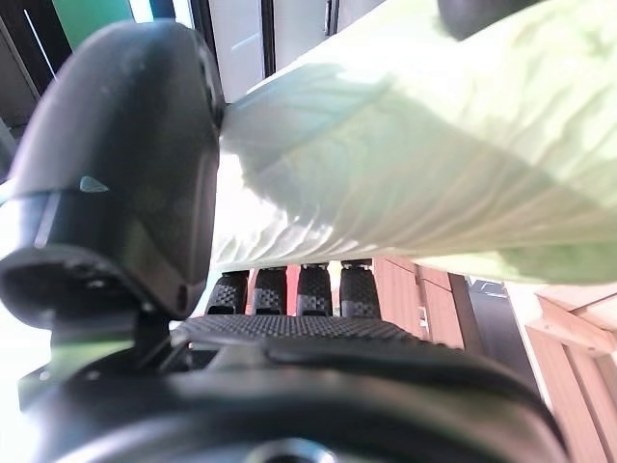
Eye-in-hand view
- Tell me the distance from the camera to the spot at pixel x=63, y=336. Report lengths in cm. No need to be exact. Reply in plain English.
- 5 centimeters from the camera.
- Tell me the distance from the camera to the spot at pixel x=62, y=317. Report lengths in cm. No need to be exact. Reply in plain English.
- 5 centimeters from the camera.
- Tell me the distance from the camera to the spot at pixel x=535, y=318. Report lengths in cm. No need to be exact. Reply in plain English.
- 32 centimeters from the camera.
- Tell me the distance from the camera to the spot at pixel x=118, y=319. Report lengths in cm. No need to be exact. Reply in plain English.
- 5 centimeters from the camera.
- Tell me the distance from the camera to the spot at pixel x=90, y=315. Report lengths in cm. No need to be exact. Reply in plain English.
- 5 centimeters from the camera.
- Tell me the distance from the camera to the spot at pixel x=119, y=368. Report lengths in cm. No need to be exact. Reply in plain English.
- 5 centimeters from the camera.
